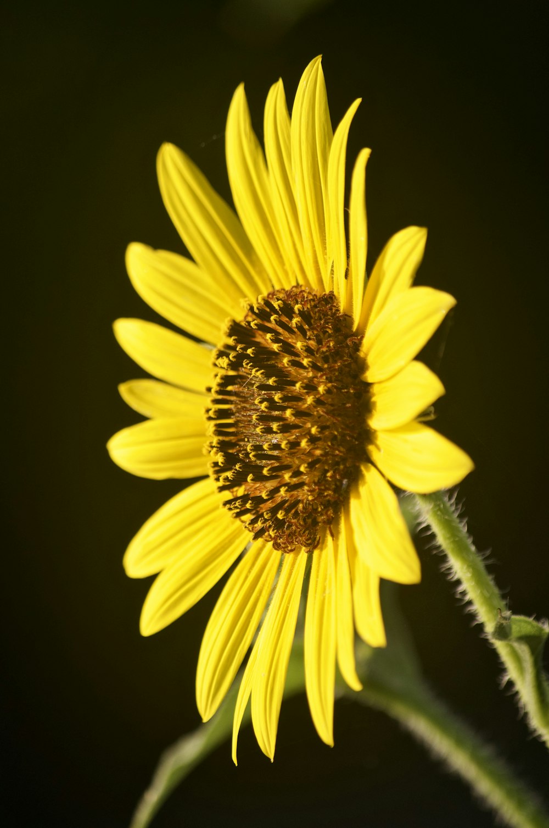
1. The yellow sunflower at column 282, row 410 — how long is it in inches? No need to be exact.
About 4 inches
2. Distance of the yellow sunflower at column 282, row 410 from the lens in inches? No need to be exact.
About 6 inches
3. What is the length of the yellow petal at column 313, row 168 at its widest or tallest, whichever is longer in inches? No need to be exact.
About 1 inch
